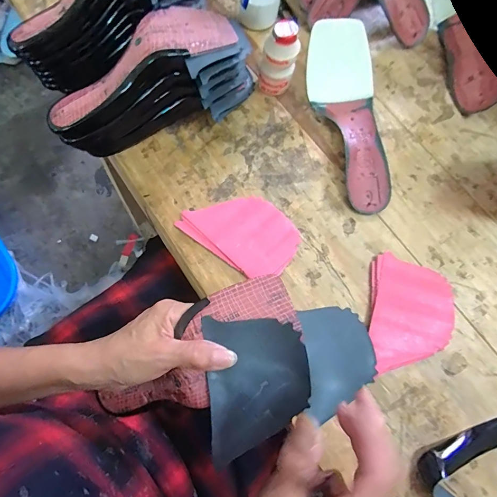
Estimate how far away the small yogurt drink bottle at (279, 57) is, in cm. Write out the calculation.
Opposite edges: (291, 19), (268, 95)
Physical span ≈ 10.5 cm
Apparent span = √((291 - 268)² + (95 - 19)²) = 79 px
Focal length ≈ 330 px
Distance = focal length · physical span / apparent span = 330 · 10.5 / 79 = 43.9 cm
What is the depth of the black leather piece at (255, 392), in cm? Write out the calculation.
Opposite edges: (224, 321), (224, 467)
Physical span ≈ 12.4 cm
Apparent span = 467 - 321 = 146 px
Distance = focal length · physical span / apparent span = 330 · 12.4 / 146 = 28.0 cm
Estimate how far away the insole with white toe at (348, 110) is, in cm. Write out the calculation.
Opposite edges: (330, 19), (361, 214)
Physical span ≈ 25.1 cm
Apparent span = √((361 - 330)² + (214 - 19)²) = 197 px
Distance = focal length · physical span / apparent span = 330 · 25.1 / 197 = 42.0 cm
